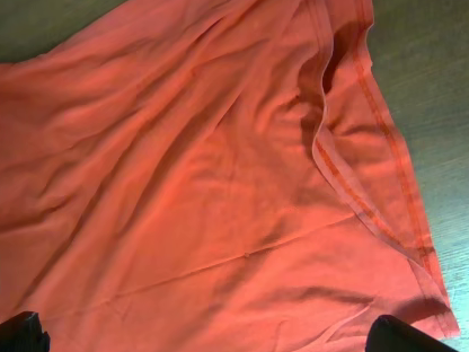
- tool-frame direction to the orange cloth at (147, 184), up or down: down
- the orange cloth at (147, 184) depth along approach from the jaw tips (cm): 30.8
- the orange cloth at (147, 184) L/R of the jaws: left
